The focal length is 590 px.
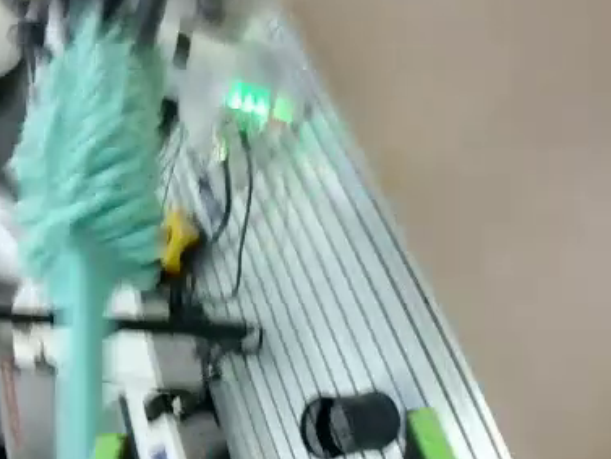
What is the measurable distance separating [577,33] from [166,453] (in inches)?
31.44

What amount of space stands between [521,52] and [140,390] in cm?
76.7

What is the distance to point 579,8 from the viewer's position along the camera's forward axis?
0.474 metres

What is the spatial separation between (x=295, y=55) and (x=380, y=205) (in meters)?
0.320

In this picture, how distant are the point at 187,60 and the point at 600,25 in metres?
0.578

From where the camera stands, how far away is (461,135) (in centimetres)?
55.0

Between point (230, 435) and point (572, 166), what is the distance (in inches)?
27.12

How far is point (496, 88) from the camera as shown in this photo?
1.732 ft

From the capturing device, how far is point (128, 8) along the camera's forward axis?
392 millimetres

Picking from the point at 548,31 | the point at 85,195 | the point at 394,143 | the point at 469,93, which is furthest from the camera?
the point at 394,143

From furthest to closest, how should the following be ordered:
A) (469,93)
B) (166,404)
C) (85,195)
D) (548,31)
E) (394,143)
(166,404)
(394,143)
(469,93)
(548,31)
(85,195)

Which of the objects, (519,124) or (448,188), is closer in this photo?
(519,124)

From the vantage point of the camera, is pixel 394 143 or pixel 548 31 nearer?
pixel 548 31

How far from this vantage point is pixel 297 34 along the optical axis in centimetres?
73.6

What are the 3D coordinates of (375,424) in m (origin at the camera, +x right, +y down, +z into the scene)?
(0.087, 0.233, 0.677)

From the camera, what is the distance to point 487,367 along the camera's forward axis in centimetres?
49.5

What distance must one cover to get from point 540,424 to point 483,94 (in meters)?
0.304

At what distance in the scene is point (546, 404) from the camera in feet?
1.477

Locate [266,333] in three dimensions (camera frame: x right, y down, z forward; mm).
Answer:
(-59, 160, 896)

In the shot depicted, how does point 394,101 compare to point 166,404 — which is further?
point 166,404

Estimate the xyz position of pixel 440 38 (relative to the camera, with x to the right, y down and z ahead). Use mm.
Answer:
(142, -199, 582)

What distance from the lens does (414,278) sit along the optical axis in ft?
2.386

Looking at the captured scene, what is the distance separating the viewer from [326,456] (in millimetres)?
653
